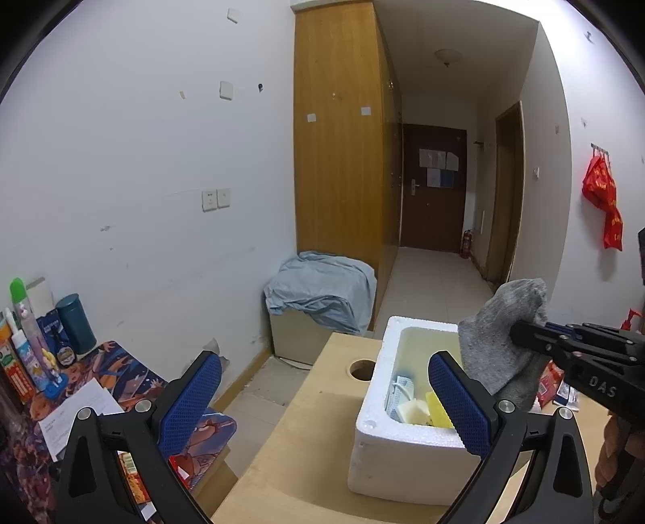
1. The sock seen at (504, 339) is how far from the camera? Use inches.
6.0 inches
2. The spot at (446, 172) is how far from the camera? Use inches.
128.7 inches
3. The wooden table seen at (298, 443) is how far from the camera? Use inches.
11.7 inches
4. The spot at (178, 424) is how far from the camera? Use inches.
2.6 inches
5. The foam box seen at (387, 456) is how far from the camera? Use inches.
6.3 inches
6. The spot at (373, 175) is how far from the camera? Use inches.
55.3 inches
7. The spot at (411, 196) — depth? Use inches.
142.5 inches
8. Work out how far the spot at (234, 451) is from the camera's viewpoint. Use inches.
35.2 inches
